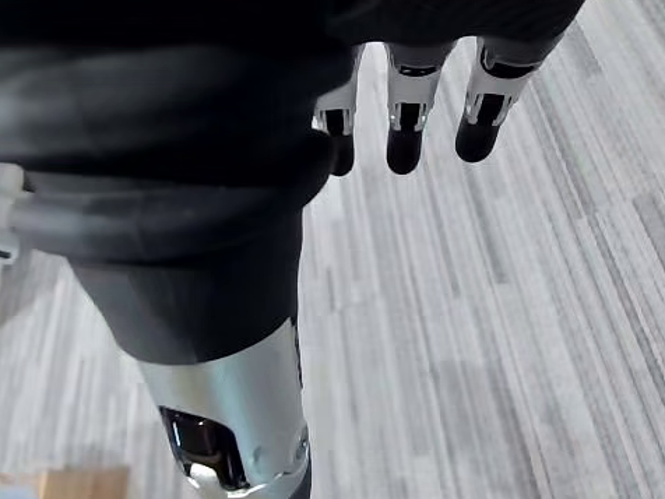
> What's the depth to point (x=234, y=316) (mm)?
It's roughly 63 mm from the lens.
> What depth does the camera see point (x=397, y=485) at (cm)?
Looks like 62.9 cm.
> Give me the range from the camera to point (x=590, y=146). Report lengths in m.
Maybe 0.617 m.
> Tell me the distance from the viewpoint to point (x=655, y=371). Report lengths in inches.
19.3 in from the camera.
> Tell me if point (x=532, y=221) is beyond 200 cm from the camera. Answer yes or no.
no
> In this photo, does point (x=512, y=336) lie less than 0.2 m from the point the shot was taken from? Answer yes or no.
no
